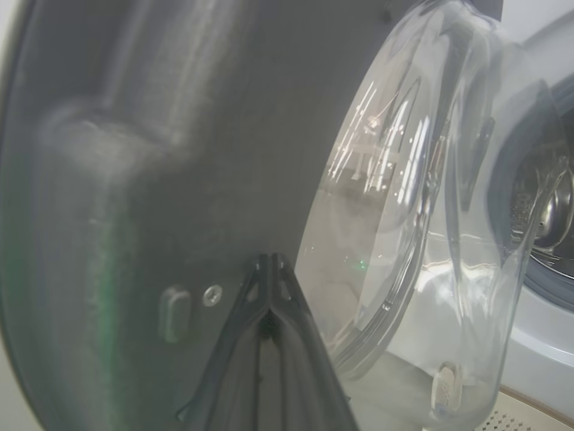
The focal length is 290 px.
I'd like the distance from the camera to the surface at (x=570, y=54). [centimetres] 32.8 centimetres
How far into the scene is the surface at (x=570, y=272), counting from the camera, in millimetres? 394 millimetres
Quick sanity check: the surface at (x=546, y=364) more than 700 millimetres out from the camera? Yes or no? no
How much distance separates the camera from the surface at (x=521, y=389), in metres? 0.453 metres
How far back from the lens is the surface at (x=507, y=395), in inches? 17.7 inches
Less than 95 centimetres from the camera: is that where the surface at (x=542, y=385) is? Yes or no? yes
